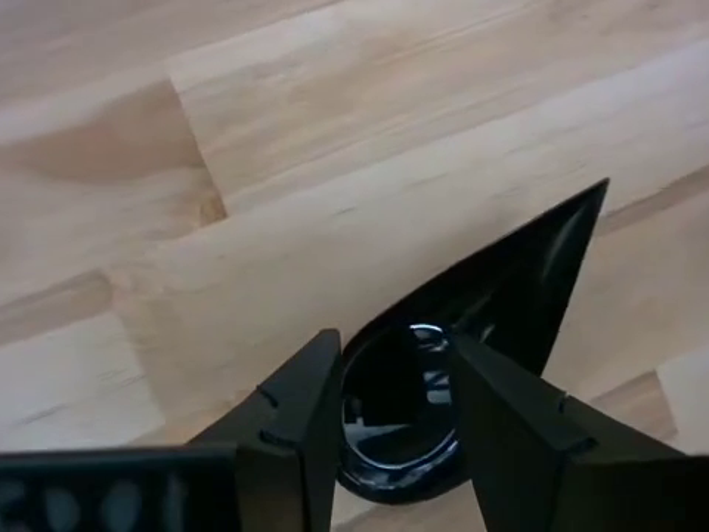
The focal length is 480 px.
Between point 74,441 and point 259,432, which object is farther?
point 74,441

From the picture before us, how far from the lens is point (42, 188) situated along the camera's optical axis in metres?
0.117

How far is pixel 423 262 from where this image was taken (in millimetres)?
132

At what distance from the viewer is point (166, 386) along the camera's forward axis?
0.122 metres

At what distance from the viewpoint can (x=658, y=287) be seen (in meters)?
0.143

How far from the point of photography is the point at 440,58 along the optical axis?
5.17 inches

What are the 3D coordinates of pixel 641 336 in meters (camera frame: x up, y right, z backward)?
(-0.021, 0.087, -0.142)

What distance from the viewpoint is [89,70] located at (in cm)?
11.8

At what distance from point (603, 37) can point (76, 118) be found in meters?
0.147

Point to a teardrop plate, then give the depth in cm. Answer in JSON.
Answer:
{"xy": [528, 291], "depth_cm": 11.8}

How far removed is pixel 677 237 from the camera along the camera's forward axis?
5.66 inches

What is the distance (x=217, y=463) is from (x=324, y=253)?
0.308 feet

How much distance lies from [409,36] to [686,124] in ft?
0.293

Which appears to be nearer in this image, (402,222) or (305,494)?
(305,494)

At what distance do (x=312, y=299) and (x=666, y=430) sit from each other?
0.116 meters

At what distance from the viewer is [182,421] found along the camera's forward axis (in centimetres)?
12.2

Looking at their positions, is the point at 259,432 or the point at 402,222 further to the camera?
the point at 402,222

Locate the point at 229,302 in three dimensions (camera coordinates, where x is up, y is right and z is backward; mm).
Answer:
(-9, -32, -124)
